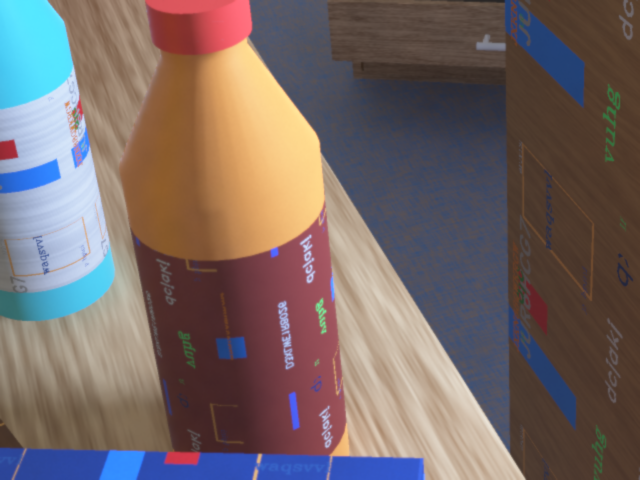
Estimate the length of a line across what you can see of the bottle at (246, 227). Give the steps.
True span ≈ 6.1 cm
Endpoints: (132, 239), (326, 220)
Span in pixels = √((326 - 132)² + (239 - 220)²) = 195 px
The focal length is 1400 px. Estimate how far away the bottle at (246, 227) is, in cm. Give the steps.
Distance from the camera = focal length × true span / span in pixels = 1400 × 6.1 / 195 = 43.8 cm
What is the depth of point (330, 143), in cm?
212.9
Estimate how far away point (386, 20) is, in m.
2.011
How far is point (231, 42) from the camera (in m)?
0.404
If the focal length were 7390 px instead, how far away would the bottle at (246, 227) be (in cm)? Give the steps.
Distance from the camera = focal length × true span / span in pixels = 7390 × 6.1 / 195 = 231.2 cm
